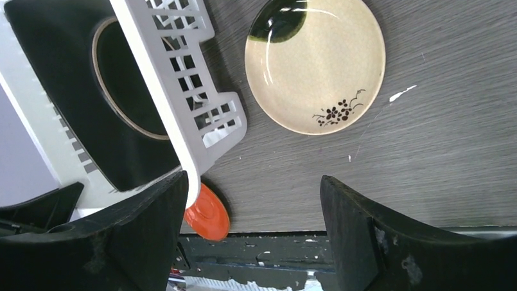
- my fingertips and the dish rack located at (179, 17): how far apart, in cm? Leave out the unit.
= 22.3
- Exercise: find the lateral displacement from the fingertips to the cream plate located at (315, 45). [cm] Leave out the unit. Positive means right.
= 6.2
- What's the camera depth reading for the cream plate located at (315, 45), in cm? Leave out the unit.
= 28.8
